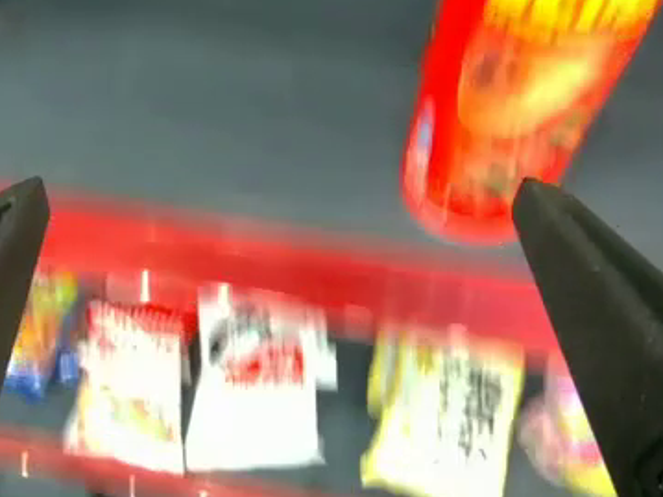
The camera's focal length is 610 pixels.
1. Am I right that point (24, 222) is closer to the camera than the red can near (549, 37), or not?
yep
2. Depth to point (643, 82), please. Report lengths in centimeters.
37 cm
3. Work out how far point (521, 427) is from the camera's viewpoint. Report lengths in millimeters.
669 mm
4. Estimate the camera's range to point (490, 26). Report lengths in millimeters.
199 mm
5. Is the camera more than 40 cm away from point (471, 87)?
nope
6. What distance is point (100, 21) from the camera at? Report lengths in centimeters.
37 cm
